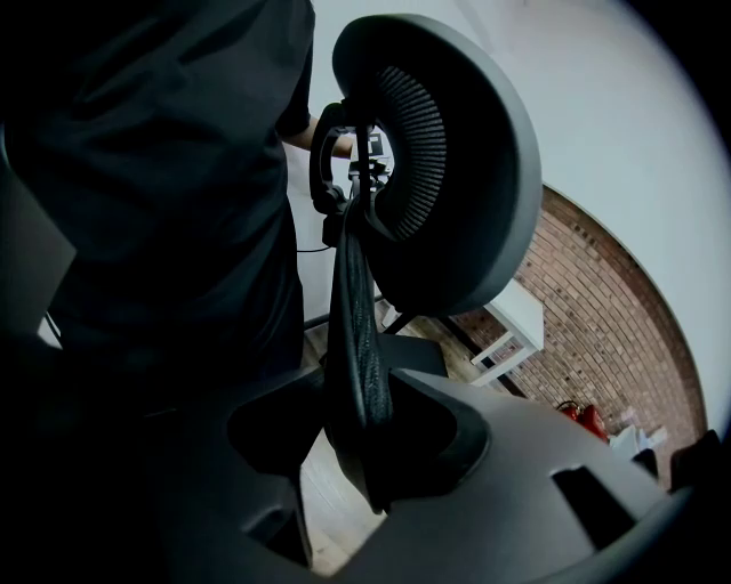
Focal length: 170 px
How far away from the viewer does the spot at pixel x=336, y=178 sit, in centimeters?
roughly 62.5 cm

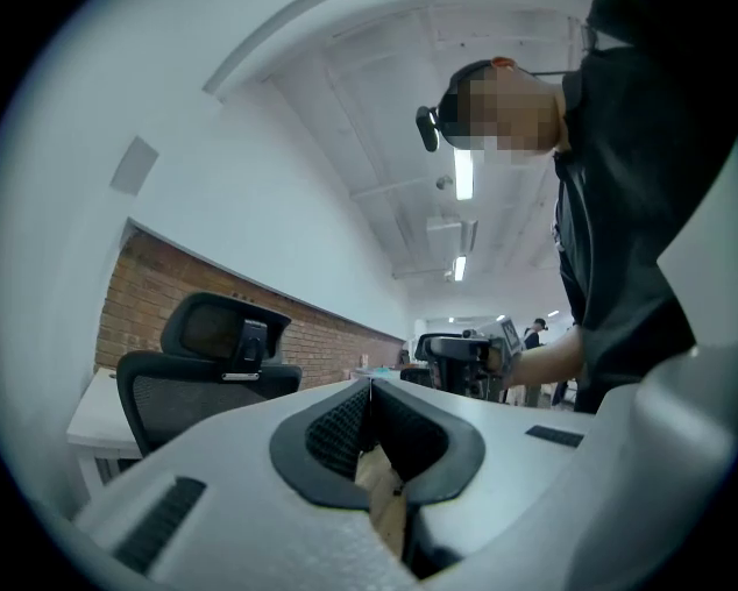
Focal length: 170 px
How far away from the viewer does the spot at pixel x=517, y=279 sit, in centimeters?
roughly 420.2 cm

